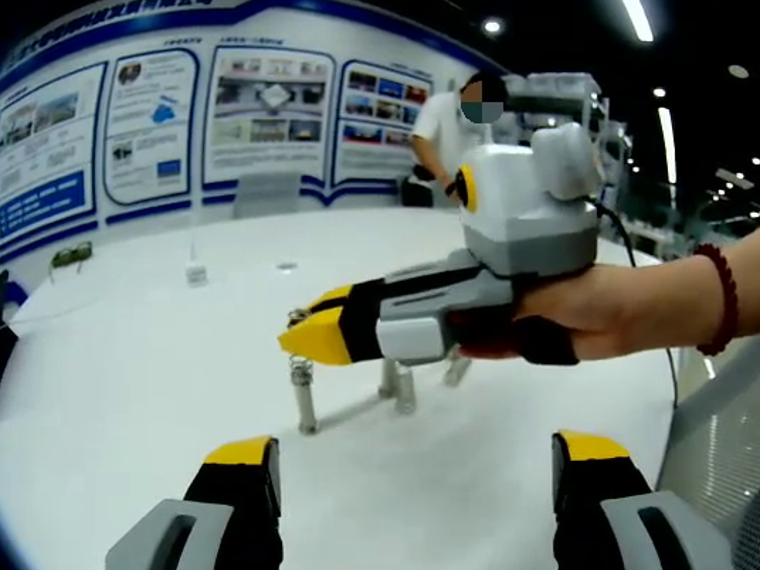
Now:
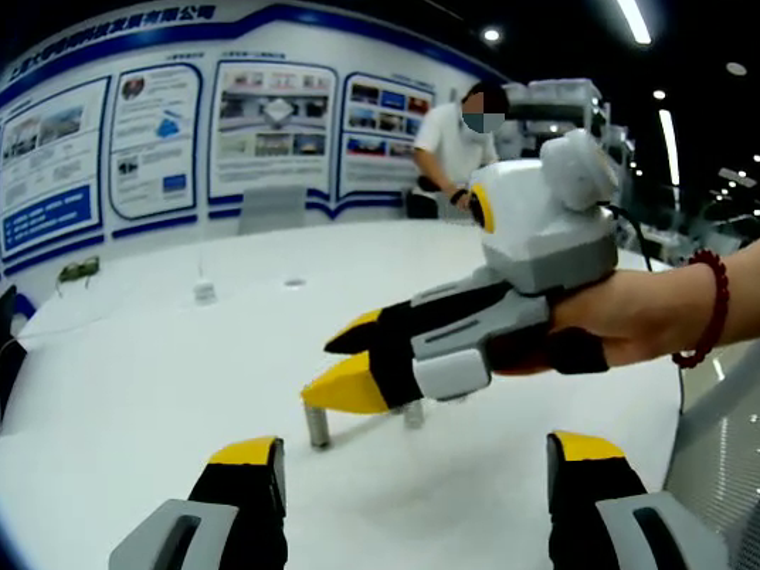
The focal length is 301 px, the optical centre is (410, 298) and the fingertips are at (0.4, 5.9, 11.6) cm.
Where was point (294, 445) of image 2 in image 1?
[283, 431]
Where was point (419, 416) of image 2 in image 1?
[412, 403]
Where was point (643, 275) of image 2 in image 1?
[622, 270]
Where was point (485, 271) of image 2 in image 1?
[464, 253]
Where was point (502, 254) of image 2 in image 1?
[481, 235]
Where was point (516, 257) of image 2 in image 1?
[494, 238]
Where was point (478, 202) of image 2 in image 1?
[464, 182]
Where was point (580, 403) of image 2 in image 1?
[564, 396]
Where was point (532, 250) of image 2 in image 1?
[510, 232]
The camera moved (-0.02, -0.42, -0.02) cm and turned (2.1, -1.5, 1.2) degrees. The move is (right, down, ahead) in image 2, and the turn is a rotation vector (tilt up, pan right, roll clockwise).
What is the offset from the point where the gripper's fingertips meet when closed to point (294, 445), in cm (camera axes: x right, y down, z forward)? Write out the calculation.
Same point in image 1: (283, 431)
Lens distortion: too large to triangulate
Depth ≈ 20.5 cm
Right of the camera ≈ -9.2 cm
Down from the camera ≈ 11.7 cm
From the fingertips = (right, down, depth) − fingertips = (-9.2, 11.7, 20.5) − (0.4, 5.9, 11.6) = (-9.6, 5.8, 8.9) cm
If I closed now, would that point be between the fingertips? no
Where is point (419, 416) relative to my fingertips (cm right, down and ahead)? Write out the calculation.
Same point in image 1: (412, 403)
Lens distortion: small
Without the rotation = (412, 403) rotated by (-2.1, 1.5, -1.2) degrees = (422, 415)
Parallax in x = 422 − 419 = 3 px, too small to triangulate
Depth ≈ 24.7 cm
Right of the camera ≈ 0.8 cm
Down from the camera ≈ 10.3 cm
From the fingertips = (right, down, depth) − fingertips = (0.8, 10.3, 24.7) − (0.4, 5.9, 11.6) = (0.4, 4.4, 13.1) cm
If I closed now, would that point be between the fingertips? no
